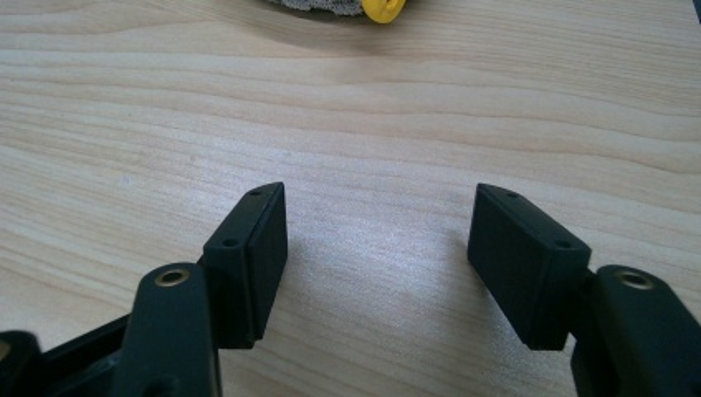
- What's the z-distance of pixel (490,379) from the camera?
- It's roughly 9.3 cm from the lens.
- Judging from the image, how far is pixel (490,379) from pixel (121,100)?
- Straight line: 15.8 cm.
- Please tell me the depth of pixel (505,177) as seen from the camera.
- I'd estimate 12.3 cm.
